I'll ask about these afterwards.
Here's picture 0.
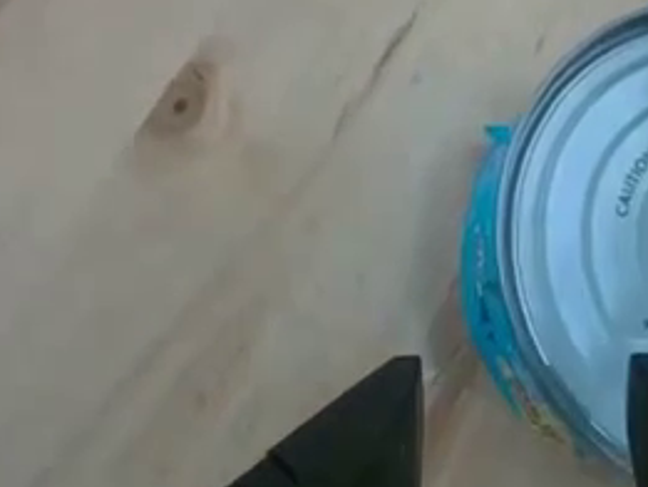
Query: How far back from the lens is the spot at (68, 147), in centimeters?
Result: 15.3 cm
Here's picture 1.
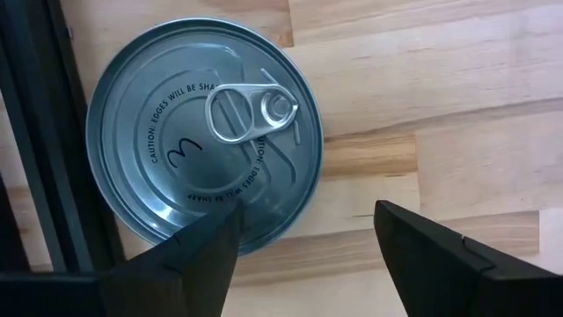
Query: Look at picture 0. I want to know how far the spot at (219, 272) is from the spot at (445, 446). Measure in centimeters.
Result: 5.2 cm
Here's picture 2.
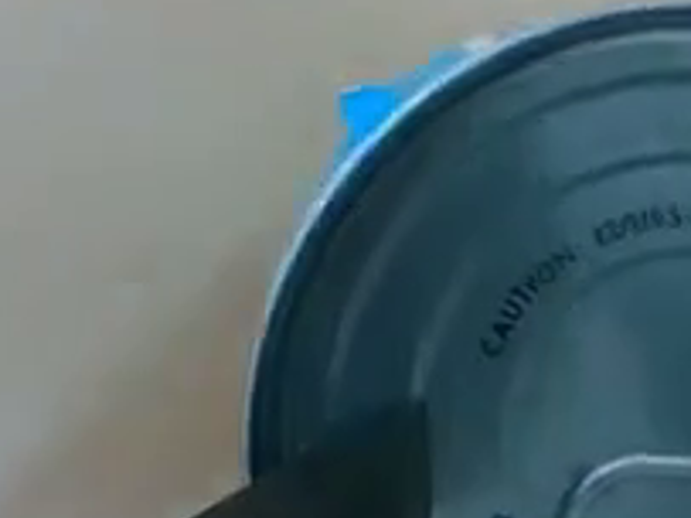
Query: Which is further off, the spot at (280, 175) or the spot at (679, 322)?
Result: the spot at (280, 175)
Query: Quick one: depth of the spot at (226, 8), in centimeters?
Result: 13.0 cm
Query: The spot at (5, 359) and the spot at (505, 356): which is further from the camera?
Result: the spot at (5, 359)
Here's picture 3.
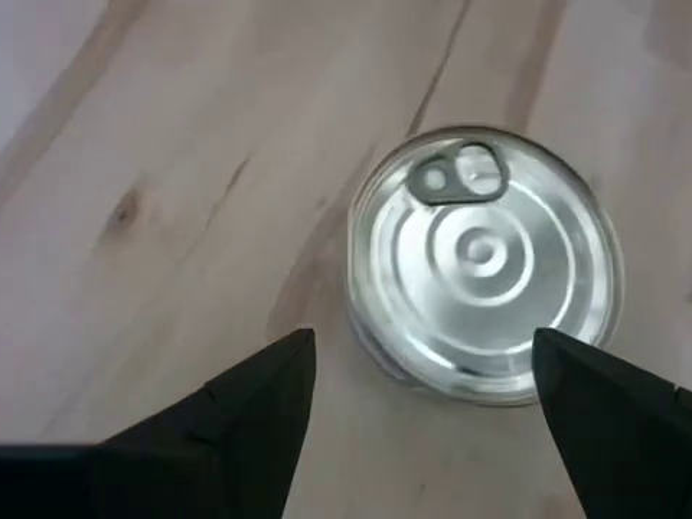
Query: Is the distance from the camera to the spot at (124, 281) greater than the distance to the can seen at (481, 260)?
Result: yes
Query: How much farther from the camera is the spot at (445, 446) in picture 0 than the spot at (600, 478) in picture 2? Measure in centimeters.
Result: 4.3 cm
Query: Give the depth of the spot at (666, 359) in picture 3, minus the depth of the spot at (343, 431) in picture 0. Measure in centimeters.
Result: 9.4 cm
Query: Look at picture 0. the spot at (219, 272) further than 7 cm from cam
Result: yes
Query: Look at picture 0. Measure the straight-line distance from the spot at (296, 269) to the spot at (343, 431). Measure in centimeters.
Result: 7.2 cm
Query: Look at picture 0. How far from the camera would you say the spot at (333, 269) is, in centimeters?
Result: 15.2 cm
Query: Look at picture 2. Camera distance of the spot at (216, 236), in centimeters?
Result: 13.6 cm
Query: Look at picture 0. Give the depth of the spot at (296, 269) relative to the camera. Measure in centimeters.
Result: 15.1 cm
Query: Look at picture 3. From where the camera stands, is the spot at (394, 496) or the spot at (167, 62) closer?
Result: the spot at (394, 496)
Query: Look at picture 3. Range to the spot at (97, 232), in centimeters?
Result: 16.6 cm
